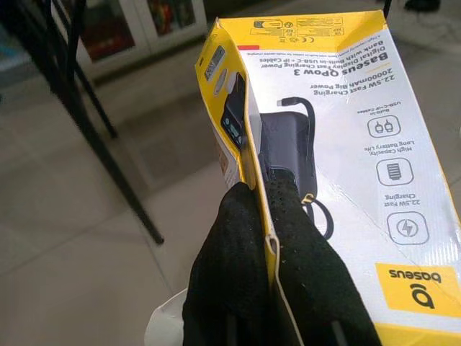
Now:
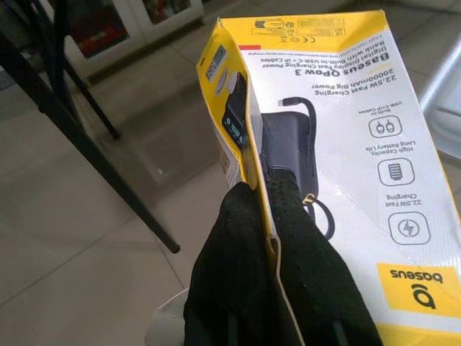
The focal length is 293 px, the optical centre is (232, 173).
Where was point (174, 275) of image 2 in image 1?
[157, 266]
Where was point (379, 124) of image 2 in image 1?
moved
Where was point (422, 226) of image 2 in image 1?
moved
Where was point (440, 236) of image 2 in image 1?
moved
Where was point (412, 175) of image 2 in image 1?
moved
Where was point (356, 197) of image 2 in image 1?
moved
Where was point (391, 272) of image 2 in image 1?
moved
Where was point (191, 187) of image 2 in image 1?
[181, 187]
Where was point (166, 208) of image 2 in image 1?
[155, 204]
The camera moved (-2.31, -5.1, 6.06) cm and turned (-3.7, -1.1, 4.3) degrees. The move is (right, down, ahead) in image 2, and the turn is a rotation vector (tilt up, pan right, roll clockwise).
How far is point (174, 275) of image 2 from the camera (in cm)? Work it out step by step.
Match in image 1: (157, 266)
Lens distortion: small
Without the rotation = (157, 266) rotated by (3.7, 1.1, -4.3) degrees = (171, 250)
Parallax in y = 250 - 275 = -25 px
Pixels from centre = 250 - 173 = 77 px
Depth = (focal length * move down - pixels from centre * move ahead) / parallax = (293 * (-5.1) - 77 * 6.06) / (-25) = (-1494.3 - 466.62) / (-25) = -1960.92 / (-25) = 78.4 cm
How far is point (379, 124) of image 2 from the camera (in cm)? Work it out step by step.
Match in image 1: it moved, so can't triangulate
Estimated depth ~ 12.4 cm
